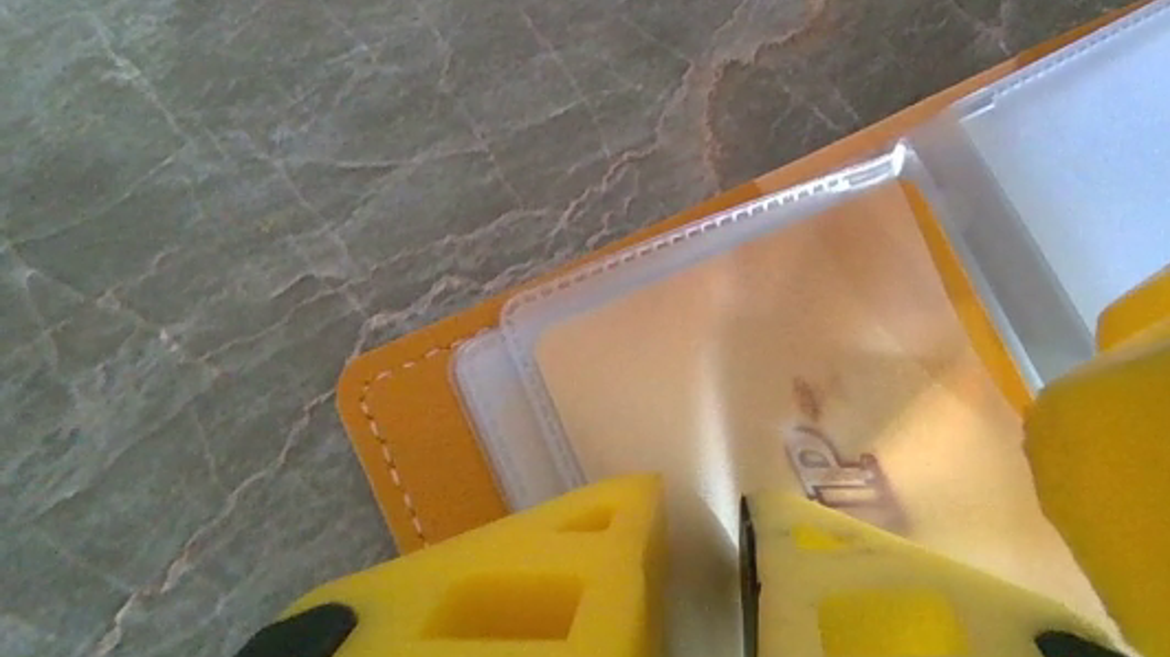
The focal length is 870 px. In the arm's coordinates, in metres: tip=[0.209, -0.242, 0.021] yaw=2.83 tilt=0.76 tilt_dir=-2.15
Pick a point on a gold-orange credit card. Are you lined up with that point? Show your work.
Gold-orange credit card: at (770, 330)
Spot straight below the gripper: (693, 537)
Gap right in the picture ~ 0.009 m
Gap up in the picture ~ 0.024 m
Picture right, in the arm's axes = (cos(yaw), sin(yaw)) = (cos(2.83), sin(2.83)) = (-0.952, 0.307)
Picture up, in the arm's axes = (-sin(yaw), cos(yaw)) = (-0.307, -0.952)
Move = gap right * picture right + gap up * picture up = 0.009 * (-0.952, 0.307) + 0.024 * (-0.307, -0.952) = (-0.016, -0.020) m
New position = tip + move = (0.209, -0.242) + (-0.016, -0.020) = (0.193, -0.262) m
Distance to move = sqrt((-0.016)**2 + (-0.020)**2) = 0.026 m
Lined up (within 0.02 m)? 0.026 >= 0.02, so no
